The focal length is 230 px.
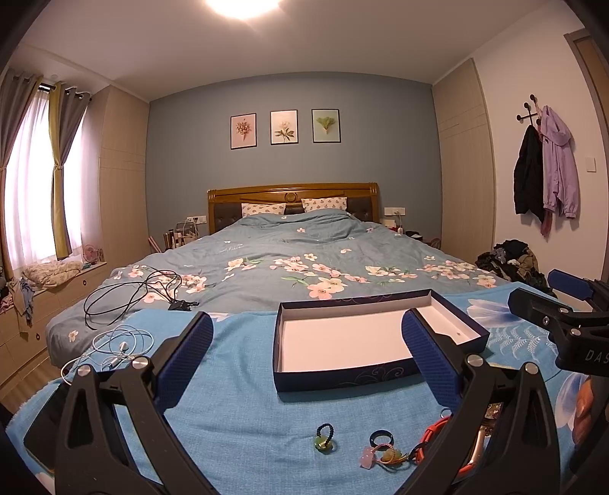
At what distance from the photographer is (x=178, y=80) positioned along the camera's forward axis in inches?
73.64

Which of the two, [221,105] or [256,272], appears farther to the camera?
[221,105]

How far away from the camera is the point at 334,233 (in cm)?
180.6

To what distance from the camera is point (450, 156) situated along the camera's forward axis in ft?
7.02

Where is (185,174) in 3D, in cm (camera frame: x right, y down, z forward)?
(-140.2, -82.8, 235.9)

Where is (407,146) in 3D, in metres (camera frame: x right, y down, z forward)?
(1.145, -1.127, 2.323)

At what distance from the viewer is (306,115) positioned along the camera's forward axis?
225.9cm

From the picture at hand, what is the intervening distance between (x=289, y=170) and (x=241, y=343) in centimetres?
226.2

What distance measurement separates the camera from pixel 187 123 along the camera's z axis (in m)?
2.24

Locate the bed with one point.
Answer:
[289, 244]

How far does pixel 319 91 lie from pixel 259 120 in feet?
2.46

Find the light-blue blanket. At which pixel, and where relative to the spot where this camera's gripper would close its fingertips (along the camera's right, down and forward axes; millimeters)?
(236, 411), offset (-74, 140, 63)

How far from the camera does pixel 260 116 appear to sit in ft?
7.39

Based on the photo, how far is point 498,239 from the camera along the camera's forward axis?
60.69 inches

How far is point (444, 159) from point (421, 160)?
30.3 cm

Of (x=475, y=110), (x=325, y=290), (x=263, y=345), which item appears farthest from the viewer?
(x=475, y=110)

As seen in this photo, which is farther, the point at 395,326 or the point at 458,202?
the point at 458,202

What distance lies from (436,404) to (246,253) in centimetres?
98.7

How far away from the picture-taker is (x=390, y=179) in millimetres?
2399
